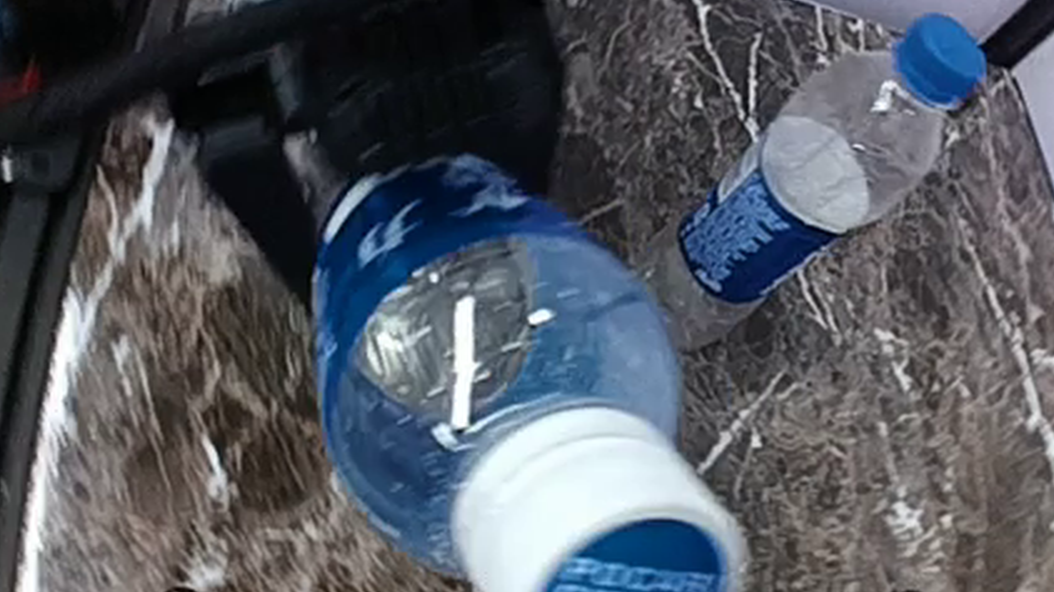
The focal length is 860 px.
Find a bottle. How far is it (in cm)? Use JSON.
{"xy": [857, 136], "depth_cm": 30.5}
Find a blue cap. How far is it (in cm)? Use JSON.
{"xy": [942, 63], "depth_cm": 26.8}
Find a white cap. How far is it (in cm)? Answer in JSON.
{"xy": [603, 555], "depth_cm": 8.4}
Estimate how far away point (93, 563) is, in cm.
30.7
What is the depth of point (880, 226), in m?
0.551
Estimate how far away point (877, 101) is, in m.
0.295
